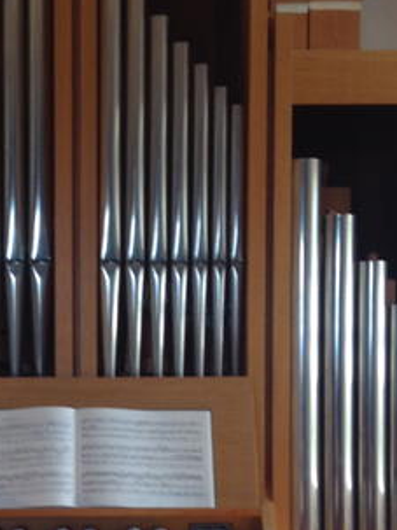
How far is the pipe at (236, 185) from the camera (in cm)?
309.2
